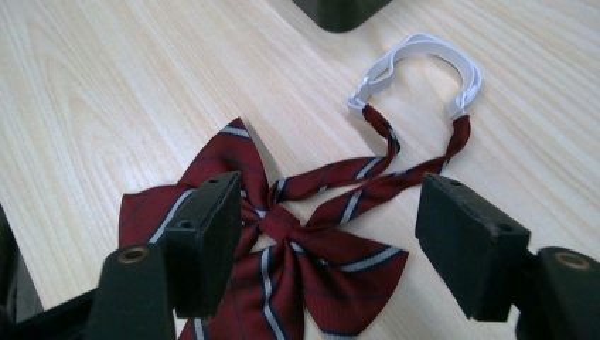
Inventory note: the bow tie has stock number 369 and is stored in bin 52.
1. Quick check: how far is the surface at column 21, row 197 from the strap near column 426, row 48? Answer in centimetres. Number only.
26.7
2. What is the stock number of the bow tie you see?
The bow tie's stock number is 369.
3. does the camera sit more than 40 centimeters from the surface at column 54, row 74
No.
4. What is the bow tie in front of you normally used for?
Wearing around the neck
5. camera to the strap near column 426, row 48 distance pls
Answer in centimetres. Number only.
18.6
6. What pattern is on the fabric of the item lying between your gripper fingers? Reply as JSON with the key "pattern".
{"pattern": "striped"}
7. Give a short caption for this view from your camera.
Striped bow tie on a wooden table
